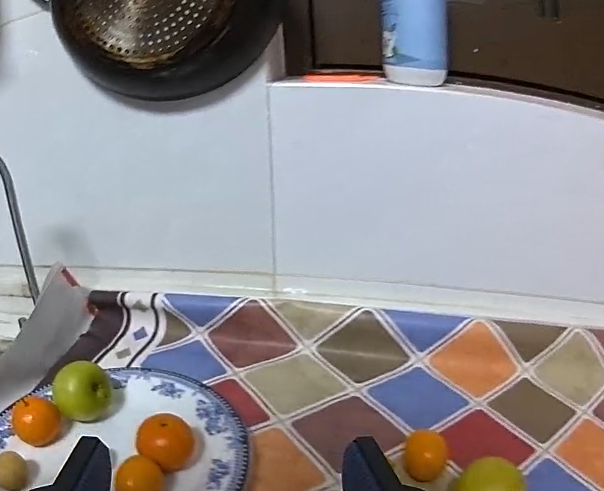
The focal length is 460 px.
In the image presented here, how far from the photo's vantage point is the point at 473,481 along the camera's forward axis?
0.780ft

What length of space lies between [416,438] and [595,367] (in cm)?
24.1

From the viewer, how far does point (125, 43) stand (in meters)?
0.353

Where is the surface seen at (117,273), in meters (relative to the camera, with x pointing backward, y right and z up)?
(-0.481, -0.203, -0.028)

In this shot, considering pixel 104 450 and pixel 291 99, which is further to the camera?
pixel 291 99

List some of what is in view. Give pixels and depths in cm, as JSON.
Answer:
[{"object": "patterned counter mat", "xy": [556, 478], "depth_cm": 27.9}]

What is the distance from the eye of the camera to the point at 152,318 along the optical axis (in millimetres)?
459

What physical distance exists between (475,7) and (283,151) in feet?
0.841

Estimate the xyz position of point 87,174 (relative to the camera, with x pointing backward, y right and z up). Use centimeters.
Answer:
(-44.6, -22.1, 8.1)

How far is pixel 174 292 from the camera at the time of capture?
1.491ft

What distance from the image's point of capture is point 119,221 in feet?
1.509

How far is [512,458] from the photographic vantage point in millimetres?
301

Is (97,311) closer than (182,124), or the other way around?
(182,124)

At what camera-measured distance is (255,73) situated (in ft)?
1.288

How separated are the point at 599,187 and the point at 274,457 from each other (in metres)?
0.385

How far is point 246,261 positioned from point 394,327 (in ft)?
0.520

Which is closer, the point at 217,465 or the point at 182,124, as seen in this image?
the point at 217,465

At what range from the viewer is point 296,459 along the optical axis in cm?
30.4
